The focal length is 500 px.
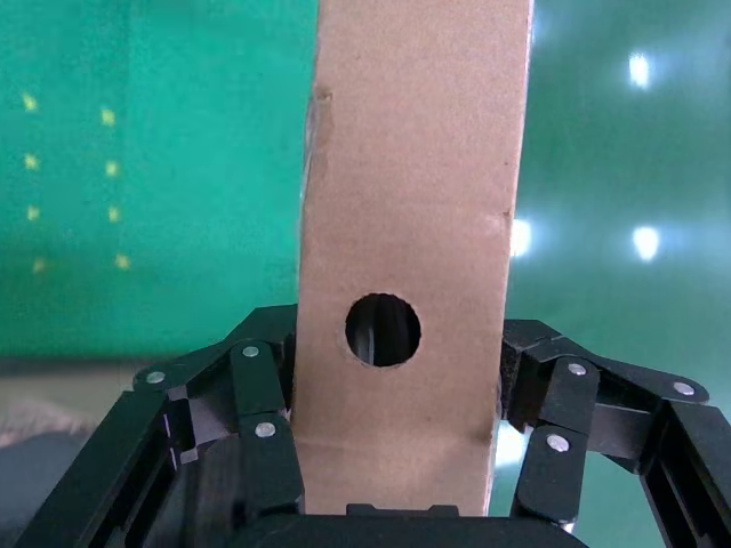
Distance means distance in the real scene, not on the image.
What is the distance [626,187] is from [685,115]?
203mm

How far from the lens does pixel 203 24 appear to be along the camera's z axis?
23.20 inches

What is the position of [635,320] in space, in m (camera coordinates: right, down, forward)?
(0.457, 0.079, 0.855)

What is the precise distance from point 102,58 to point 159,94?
67 mm

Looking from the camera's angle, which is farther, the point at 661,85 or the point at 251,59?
the point at 661,85

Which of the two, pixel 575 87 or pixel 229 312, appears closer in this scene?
pixel 229 312

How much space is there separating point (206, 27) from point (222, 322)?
1.157ft

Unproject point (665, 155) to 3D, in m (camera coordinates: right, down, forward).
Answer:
(0.528, -0.208, 0.893)

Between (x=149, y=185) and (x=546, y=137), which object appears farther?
(x=546, y=137)

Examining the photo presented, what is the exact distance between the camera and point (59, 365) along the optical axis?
1.624 feet

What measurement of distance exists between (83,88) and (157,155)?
0.10m

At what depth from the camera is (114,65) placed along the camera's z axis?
54.1cm

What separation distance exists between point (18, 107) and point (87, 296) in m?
0.20

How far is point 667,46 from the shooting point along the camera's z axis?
901mm

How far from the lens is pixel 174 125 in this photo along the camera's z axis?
0.57 metres

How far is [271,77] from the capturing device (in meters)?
0.61

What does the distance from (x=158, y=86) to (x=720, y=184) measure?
97.9 cm

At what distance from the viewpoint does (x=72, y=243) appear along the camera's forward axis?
0.51 metres

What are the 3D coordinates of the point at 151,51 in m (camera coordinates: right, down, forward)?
(-0.245, -0.254, 0.561)

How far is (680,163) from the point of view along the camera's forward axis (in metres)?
0.91

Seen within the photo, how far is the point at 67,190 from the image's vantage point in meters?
0.52
